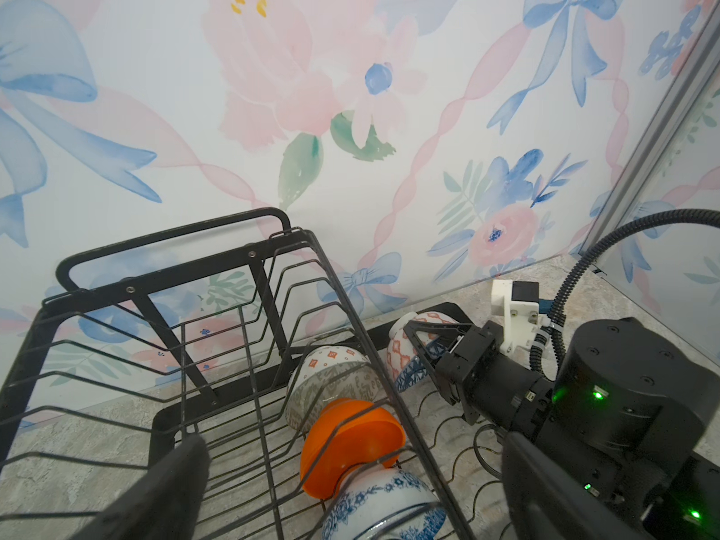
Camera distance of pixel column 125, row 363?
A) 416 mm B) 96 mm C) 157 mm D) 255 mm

A) 416 mm

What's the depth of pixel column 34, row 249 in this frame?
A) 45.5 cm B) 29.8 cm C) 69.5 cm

B) 29.8 cm

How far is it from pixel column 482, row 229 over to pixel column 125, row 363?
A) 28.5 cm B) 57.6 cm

B) 57.6 cm

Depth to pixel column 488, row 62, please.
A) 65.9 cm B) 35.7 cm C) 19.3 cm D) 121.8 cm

B) 35.7 cm

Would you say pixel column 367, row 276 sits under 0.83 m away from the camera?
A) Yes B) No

A) Yes

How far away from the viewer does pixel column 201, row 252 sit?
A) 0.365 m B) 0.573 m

A) 0.365 m

